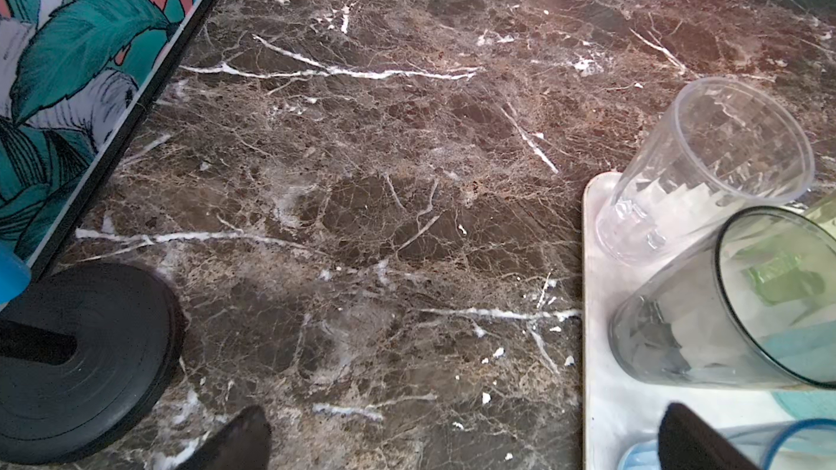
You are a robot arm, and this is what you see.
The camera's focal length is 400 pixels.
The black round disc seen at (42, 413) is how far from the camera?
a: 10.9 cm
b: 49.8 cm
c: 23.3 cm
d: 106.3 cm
c
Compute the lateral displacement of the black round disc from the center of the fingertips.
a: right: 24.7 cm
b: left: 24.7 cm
b
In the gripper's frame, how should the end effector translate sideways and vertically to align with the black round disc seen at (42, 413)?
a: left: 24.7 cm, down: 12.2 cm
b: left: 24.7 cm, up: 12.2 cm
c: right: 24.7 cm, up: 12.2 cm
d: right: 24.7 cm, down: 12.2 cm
a
